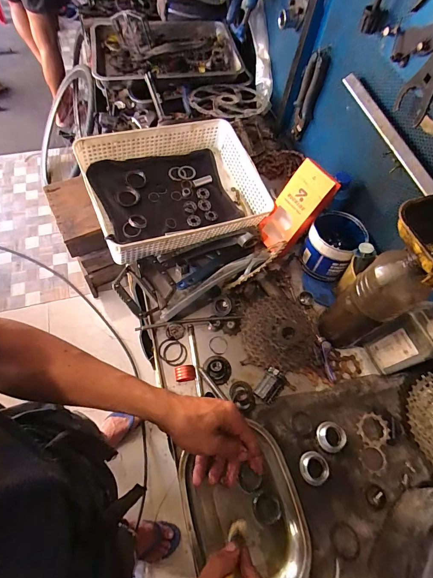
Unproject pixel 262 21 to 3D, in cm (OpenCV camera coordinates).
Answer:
(11.6, -68.1, 78.5)

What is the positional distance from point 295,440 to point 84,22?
4.226 feet

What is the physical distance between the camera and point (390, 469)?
0.510m

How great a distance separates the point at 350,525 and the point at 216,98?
0.877 metres

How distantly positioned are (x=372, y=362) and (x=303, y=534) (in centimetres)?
28.7

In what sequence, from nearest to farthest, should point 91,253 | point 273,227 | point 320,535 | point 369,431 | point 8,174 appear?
point 320,535, point 369,431, point 273,227, point 91,253, point 8,174

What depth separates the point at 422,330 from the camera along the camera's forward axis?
1.486ft

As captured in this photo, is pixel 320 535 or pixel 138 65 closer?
pixel 320 535

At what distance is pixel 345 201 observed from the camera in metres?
0.590

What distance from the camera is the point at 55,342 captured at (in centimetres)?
38.8

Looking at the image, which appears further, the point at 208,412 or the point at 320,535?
the point at 320,535

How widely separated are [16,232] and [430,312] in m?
1.810

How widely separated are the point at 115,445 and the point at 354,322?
1.075 metres

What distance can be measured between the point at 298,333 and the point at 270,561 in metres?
0.313

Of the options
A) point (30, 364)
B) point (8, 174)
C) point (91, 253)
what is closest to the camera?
point (30, 364)

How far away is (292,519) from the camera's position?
475 mm

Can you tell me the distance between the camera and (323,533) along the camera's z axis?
0.475 m

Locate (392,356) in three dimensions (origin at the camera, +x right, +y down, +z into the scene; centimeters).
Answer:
(28.0, 10.6, 52.4)

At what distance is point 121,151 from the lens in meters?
0.643

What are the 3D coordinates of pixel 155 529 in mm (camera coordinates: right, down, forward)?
(-209, 811, 1116)

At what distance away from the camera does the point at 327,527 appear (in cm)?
47.9

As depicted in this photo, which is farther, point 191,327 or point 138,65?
point 138,65

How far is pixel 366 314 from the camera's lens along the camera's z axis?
18.15 inches
